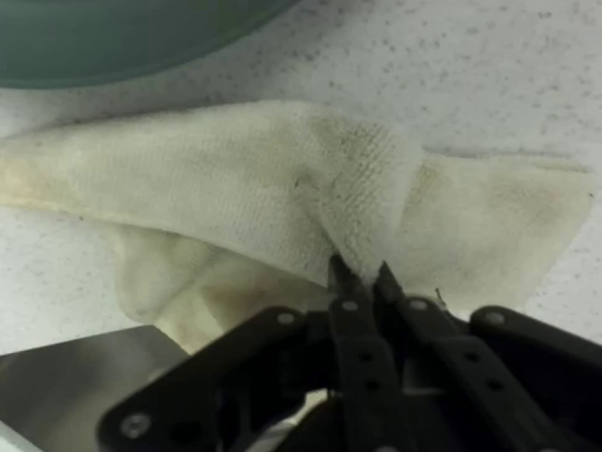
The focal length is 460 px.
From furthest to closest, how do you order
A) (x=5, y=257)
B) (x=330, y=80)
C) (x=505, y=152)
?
(x=5, y=257) → (x=505, y=152) → (x=330, y=80)

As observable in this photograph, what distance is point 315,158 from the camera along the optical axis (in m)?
0.159

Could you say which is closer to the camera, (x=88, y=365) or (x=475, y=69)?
(x=475, y=69)

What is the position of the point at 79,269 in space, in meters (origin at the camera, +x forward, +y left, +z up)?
(0.219, 0.109, -0.021)

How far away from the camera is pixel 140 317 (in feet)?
0.698

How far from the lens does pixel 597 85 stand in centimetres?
17.2

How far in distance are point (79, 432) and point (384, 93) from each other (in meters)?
0.316

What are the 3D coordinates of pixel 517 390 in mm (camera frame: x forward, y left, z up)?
(91, -41, -31)

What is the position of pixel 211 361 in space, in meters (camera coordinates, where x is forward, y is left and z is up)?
(0.102, 0.020, -0.030)

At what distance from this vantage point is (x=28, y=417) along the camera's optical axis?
0.310 metres

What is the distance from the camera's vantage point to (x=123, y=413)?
86mm

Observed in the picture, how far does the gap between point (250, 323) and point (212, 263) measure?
0.079m

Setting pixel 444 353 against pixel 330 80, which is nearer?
pixel 444 353

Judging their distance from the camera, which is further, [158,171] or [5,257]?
[5,257]

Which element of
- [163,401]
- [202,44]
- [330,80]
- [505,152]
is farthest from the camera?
[505,152]

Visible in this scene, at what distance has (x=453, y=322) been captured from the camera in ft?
0.428

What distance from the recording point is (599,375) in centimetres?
10.3

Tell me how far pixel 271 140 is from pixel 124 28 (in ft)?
0.188

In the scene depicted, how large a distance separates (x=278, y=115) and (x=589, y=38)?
4.19 inches

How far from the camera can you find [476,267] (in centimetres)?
19.0

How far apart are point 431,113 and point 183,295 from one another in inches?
4.95

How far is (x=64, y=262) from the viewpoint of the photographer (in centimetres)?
21.5
